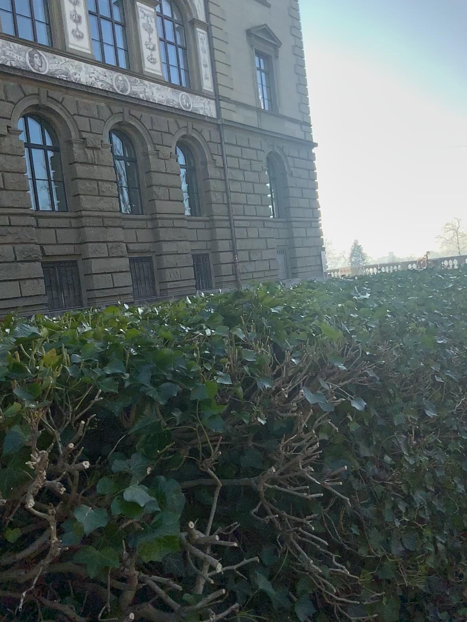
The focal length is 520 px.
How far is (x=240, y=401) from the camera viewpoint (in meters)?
1.25

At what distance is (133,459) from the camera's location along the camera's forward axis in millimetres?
901

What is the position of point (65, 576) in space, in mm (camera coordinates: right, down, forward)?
(-327, 534, 1013)

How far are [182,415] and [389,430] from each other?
918 millimetres

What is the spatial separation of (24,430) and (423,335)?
171cm

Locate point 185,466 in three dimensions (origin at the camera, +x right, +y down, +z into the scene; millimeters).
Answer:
(-117, 398, 1265)

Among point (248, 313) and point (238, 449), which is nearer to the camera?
point (238, 449)

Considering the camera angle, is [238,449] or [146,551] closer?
[146,551]

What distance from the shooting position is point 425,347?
2037 millimetres

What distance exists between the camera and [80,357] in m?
1.00

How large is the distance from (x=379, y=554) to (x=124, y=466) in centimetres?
104

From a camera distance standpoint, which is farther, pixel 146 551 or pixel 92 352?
pixel 92 352

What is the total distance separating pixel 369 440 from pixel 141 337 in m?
0.91

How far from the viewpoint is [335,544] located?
4.99 feet

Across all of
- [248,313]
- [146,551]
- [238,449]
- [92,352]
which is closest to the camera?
[146,551]

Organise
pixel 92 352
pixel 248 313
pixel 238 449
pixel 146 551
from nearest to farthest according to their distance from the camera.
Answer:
pixel 146 551 → pixel 92 352 → pixel 238 449 → pixel 248 313

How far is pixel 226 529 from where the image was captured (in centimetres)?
139

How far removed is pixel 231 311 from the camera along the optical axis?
1.55 meters

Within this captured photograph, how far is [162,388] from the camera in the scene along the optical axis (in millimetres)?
1025

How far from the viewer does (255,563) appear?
1.21 meters

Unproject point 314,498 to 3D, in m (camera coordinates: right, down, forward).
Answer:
(0.22, 0.52, 1.39)

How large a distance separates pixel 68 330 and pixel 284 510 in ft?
2.51

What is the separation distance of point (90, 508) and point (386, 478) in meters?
1.09
